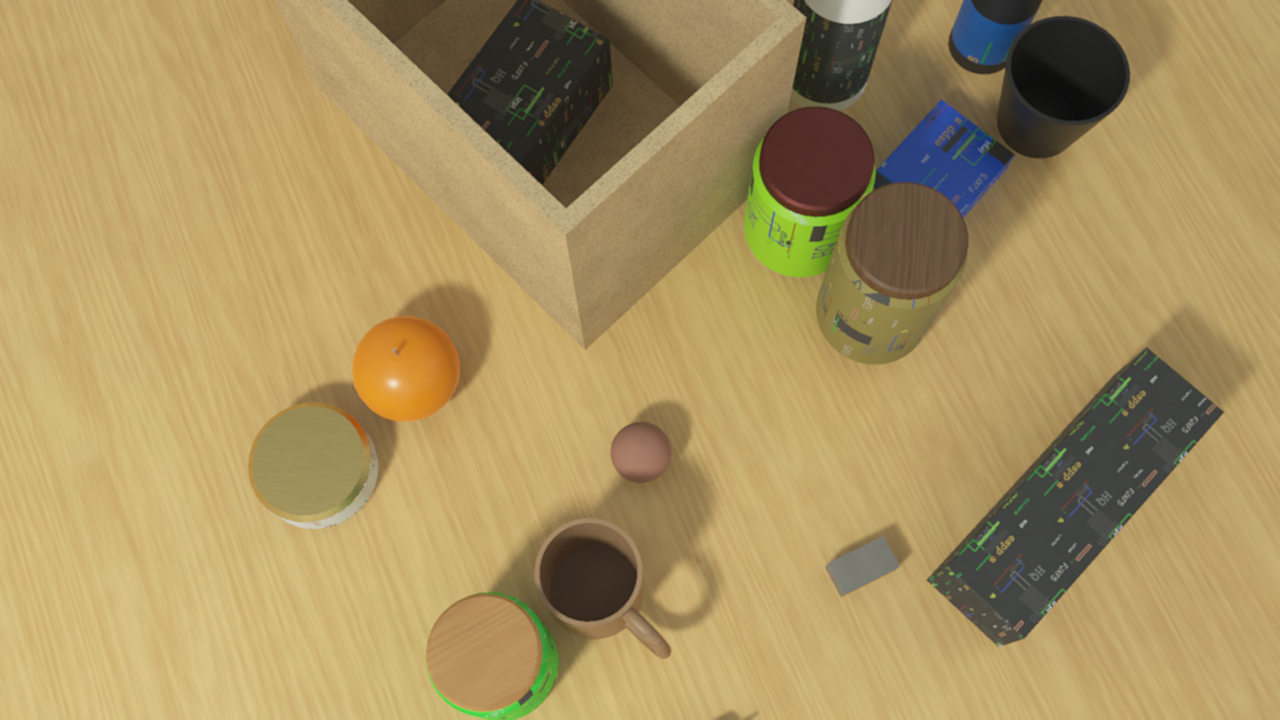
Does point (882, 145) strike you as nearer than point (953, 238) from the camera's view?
No

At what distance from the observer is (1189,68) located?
1.016m

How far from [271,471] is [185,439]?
0.289ft

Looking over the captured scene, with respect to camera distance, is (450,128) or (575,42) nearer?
(450,128)

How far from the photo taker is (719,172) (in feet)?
2.893

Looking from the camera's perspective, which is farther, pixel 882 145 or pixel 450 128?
pixel 882 145

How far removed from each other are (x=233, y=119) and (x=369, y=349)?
25.5cm

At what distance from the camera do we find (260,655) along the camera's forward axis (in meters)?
0.893

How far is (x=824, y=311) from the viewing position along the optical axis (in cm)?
92.0

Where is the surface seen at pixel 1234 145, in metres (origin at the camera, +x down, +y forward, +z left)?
(-0.164, 0.996, -0.455)

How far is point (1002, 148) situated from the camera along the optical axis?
0.968 m

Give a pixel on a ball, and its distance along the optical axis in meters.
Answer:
[641,452], 0.888 meters

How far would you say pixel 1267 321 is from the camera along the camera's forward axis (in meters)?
0.955

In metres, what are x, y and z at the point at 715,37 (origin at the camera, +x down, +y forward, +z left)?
(-0.216, 0.871, -0.051)

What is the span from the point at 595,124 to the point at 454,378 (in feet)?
0.780

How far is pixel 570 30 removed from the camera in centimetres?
95.0

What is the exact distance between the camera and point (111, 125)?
3.322ft

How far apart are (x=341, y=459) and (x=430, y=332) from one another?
107 millimetres
